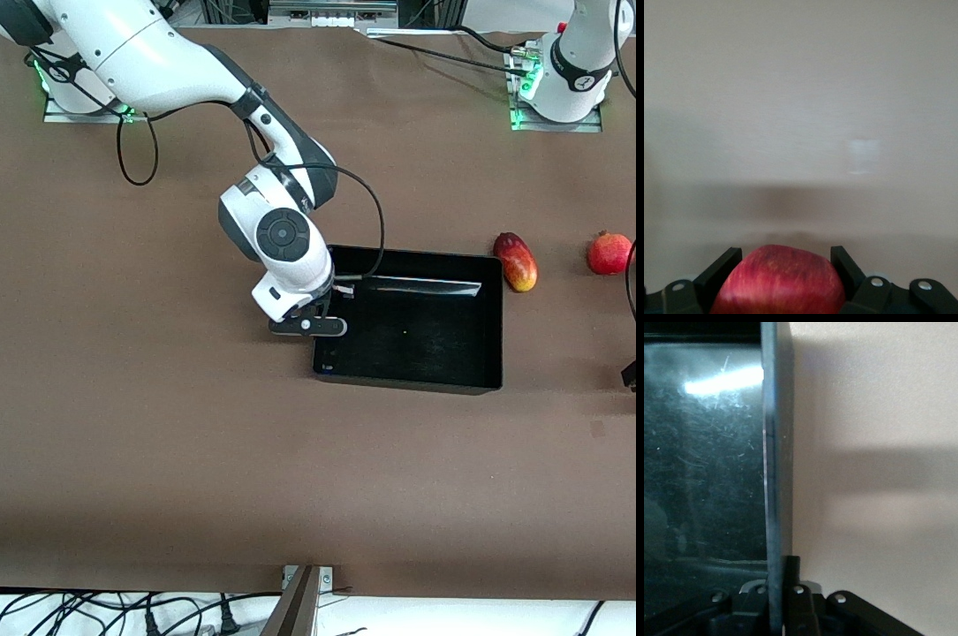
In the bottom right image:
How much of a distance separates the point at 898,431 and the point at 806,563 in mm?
114

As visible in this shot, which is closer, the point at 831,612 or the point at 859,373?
the point at 831,612

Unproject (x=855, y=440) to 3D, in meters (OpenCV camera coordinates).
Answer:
(0.035, -0.024, 0.162)

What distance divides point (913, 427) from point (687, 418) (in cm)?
15.0

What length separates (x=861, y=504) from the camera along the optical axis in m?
0.170

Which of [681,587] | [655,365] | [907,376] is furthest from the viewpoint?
[681,587]

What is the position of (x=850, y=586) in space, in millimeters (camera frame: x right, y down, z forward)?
(37, 80, 186)

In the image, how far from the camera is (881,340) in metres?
0.147

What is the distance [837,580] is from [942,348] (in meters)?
0.164

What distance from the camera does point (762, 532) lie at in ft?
0.619

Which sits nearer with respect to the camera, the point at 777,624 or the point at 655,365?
the point at 777,624

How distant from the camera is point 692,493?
18.9 centimetres

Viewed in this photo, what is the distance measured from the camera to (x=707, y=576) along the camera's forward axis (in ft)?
0.658

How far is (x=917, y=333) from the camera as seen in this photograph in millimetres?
143

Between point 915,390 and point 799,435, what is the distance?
0.075 m

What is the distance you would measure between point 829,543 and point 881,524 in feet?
0.127

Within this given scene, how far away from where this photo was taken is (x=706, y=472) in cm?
18.4

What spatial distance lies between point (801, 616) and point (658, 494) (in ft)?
0.496

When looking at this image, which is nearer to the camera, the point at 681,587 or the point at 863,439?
the point at 863,439

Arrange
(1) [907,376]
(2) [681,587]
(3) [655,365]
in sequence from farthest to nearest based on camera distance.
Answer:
(2) [681,587]
(3) [655,365]
(1) [907,376]

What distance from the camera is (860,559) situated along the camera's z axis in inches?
7.02

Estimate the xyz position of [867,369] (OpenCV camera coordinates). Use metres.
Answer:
(0.040, -0.066, 0.151)

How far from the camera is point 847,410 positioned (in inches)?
6.25
